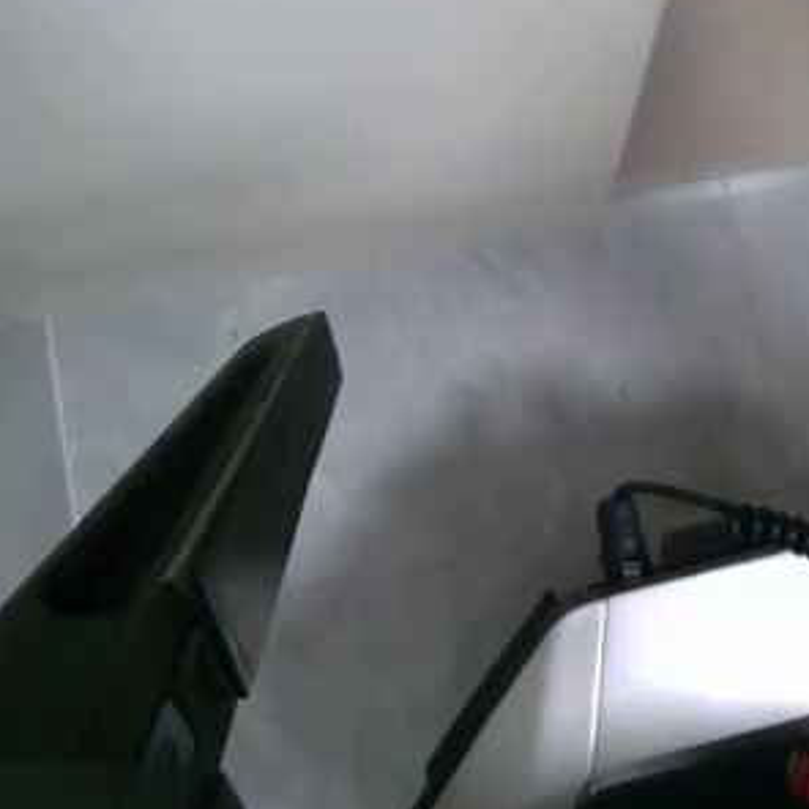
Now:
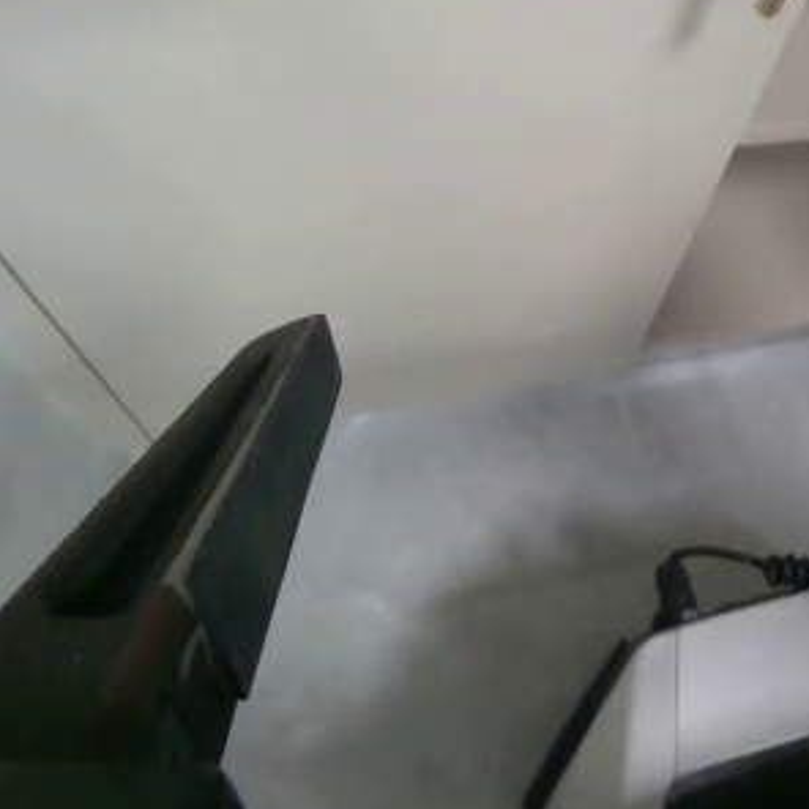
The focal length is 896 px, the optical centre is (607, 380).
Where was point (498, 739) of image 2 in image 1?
[453, 629]
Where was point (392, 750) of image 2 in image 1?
[337, 638]
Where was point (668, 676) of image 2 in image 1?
[592, 655]
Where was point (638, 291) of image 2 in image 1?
[582, 142]
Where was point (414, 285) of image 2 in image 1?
[237, 163]
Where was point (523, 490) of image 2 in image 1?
[487, 350]
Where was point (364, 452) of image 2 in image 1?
[298, 304]
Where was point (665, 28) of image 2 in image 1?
out of view
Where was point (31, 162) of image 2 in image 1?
out of view
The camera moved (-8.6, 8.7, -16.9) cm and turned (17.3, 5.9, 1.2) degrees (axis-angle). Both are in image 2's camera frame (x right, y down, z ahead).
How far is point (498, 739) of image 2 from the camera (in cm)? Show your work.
Match in image 1: (453, 629)
Lens distortion: small
With the camera's turn undone = (453, 629) rotated by (-17.3, -5.9, -1.2) degrees = (334, 975)
Shift in y = 975 - 739 = 236 px
Pixels from centre = 975 - 380 = 595 px
Depth = (focal length · move down - pixels from centre · move ahead) / shift = (896 · 8.7 - 595 · (-16.9)) / 236 = (7795.2 - (-10055.5)) / 236 = 17850.7 / 236 = 75.6 cm
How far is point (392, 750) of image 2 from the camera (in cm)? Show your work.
Match in image 1: (337, 638)
Lens distortion: small
With the camera's turn undone = (337, 638) rotated by (-17.3, -5.9, -1.2) degrees = (190, 998)
Shift in y = 998 - 750 = 248 px
Pixels from centre = 998 - 380 = 618 px
Depth = (focal length · move down - pixels from centre · move ahead) / shift = (896 · 8.7 - 618 · (-16.9)) / 248 = (7795.2 - (-10444.2)) / 248 = 18239.4 / 248 = 73.5 cm
